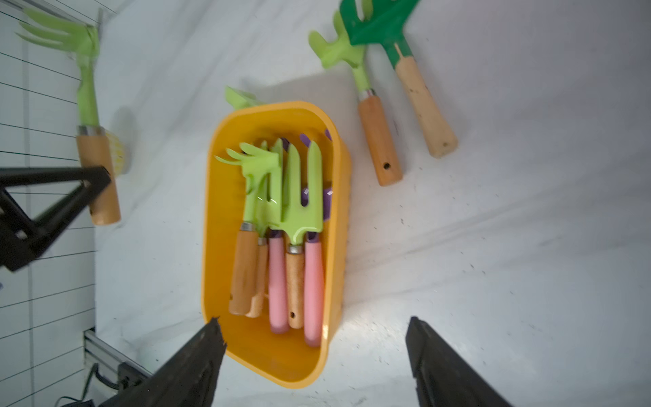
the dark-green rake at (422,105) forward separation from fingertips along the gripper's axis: 6.0 inches.
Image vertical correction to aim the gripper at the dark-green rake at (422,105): Up.
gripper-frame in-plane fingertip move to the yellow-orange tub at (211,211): 4.9 inches to the left and 1.5 inches down.
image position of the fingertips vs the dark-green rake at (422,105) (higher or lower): Lower.
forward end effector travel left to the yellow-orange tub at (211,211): 6.6 inches.
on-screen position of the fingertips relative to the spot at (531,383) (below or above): Above.
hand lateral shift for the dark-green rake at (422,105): 3.5 inches to the right.
